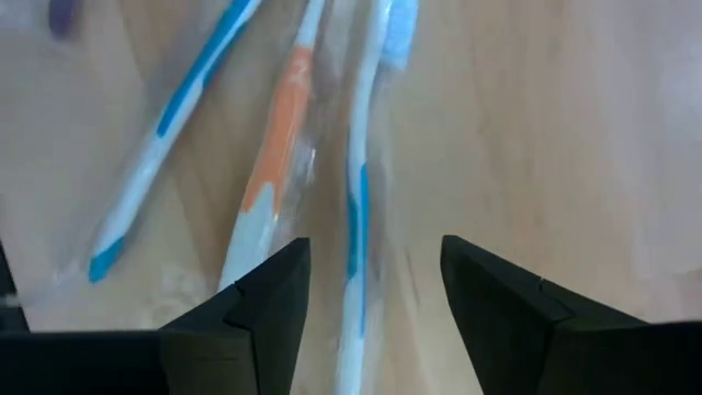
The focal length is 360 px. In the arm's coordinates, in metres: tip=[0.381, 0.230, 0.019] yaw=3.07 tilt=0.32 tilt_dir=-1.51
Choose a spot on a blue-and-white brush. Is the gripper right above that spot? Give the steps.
Blue-and-white brush: at (357, 209)
Going straight down, the gripper lands at: (380, 240)
Error right in the picture ~ -0.009 m
Error up in the picture ~ 0.012 m
Picture right, in the arm's axes = (cos(yaw), sin(yaw)) = (cos(3.07), sin(3.07)) = (-0.997, 0.072)
Picture up, in the arm's axes = (-sin(yaw), cos(yaw)) = (-0.072, -0.997)
Move = error right * picture right + error up * picture up = -0.009 * (-0.997, 0.072) + 0.012 * (-0.072, -0.997) = (0.008, -0.013) m
New position = tip + move = (0.381, 0.230) + (0.008, -0.013) = (0.389, 0.217) m
Distance to move = sqrt(0.008**2 + (-0.013)**2) = 0.015 m
Lined up (within 0.02 m)? 0.015 < 0.02, so yes
